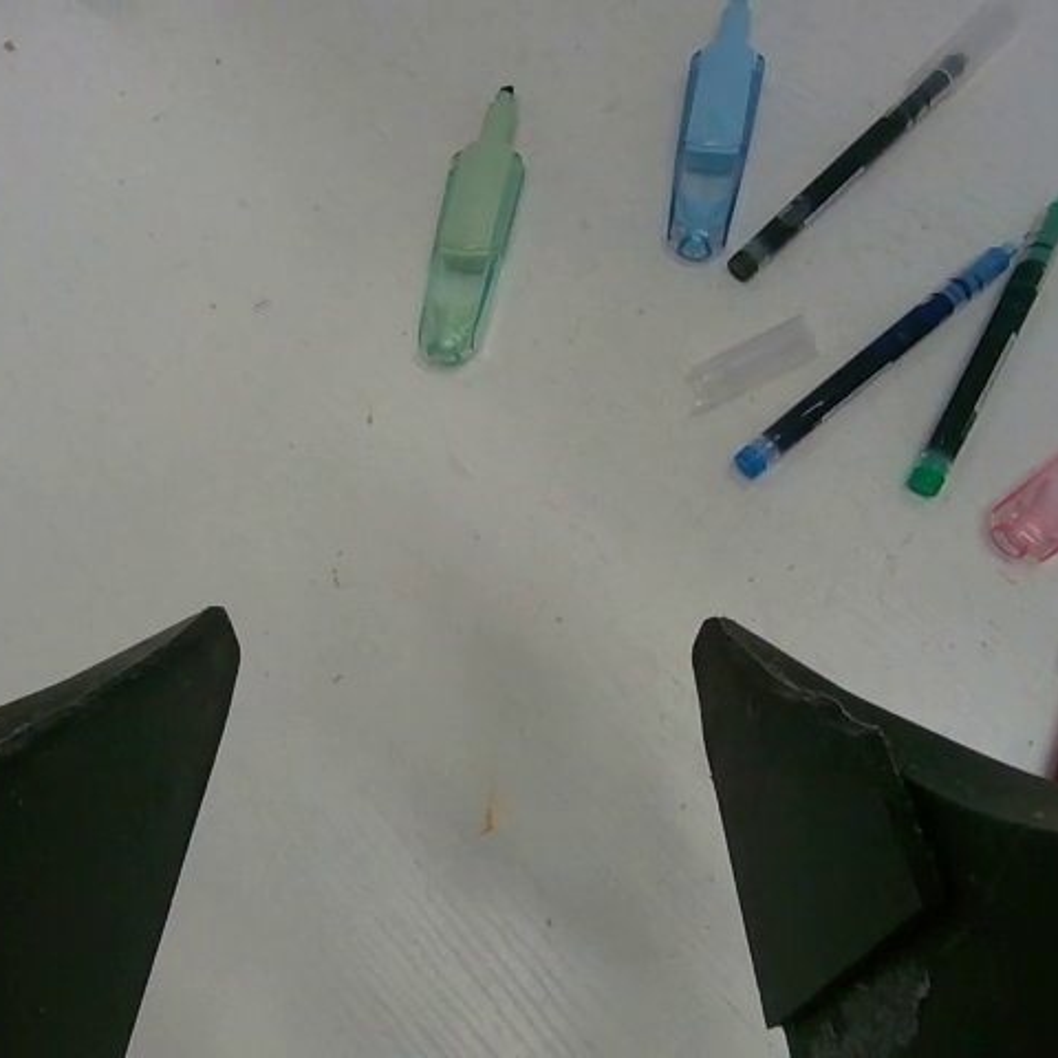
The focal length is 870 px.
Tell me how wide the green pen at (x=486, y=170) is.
around 2.5 cm
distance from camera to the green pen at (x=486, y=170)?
around 30.8 cm
